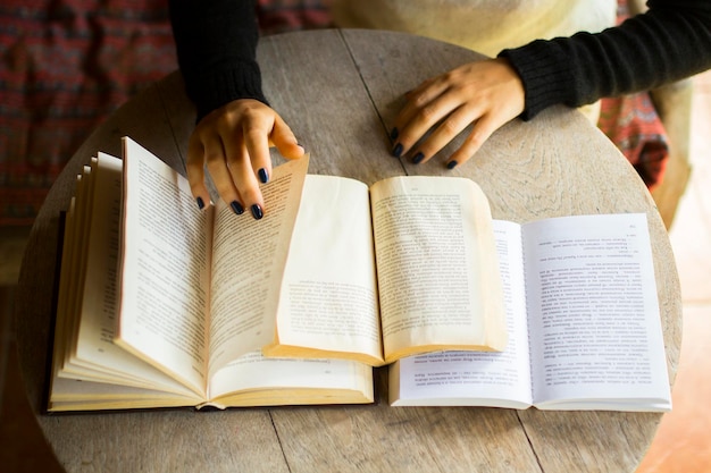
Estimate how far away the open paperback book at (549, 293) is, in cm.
75.5
